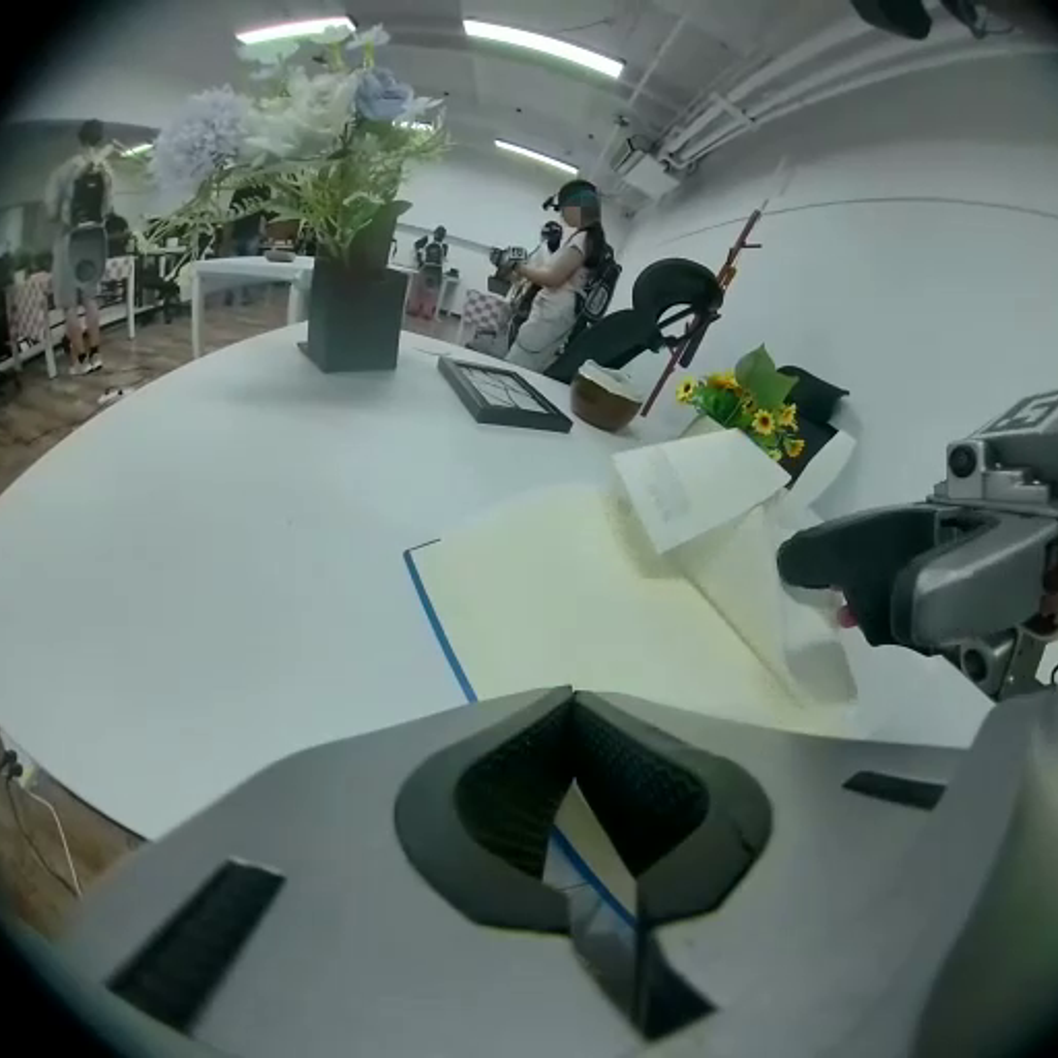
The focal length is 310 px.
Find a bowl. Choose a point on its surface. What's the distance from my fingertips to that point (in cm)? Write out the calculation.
Where the fingertips would meet: pixel (595, 667), depth ≈ 11.0 cm
Bowl: pixel (608, 401), depth ≈ 37.0 cm
Forward = object depth − fingertip depth = 37.0 − 11.0 = 26.0 cm
Right of the fingertips ≈ 3.4 cm
Down from the fingertips ≈ -20.6 cm
Straight-line distance = √(forward² + right² + down²) = √(26.0² + 3.4² + (-20.6)²) = 33.3 cm
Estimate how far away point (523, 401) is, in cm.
33.3
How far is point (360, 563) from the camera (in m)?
0.118
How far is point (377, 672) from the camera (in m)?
0.090
